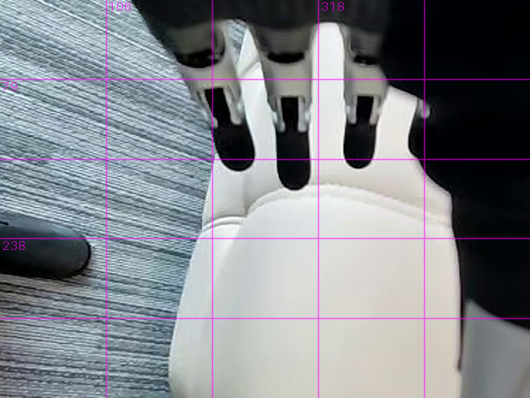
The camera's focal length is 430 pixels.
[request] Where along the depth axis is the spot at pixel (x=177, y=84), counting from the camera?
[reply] 685 millimetres
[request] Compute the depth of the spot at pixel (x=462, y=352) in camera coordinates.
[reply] 74 millimetres
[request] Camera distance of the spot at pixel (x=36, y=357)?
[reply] 555 millimetres
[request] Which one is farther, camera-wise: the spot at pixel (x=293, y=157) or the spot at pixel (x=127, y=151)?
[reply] The spot at pixel (x=127, y=151)
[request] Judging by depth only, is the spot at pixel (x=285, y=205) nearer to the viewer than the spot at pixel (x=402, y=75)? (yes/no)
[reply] No
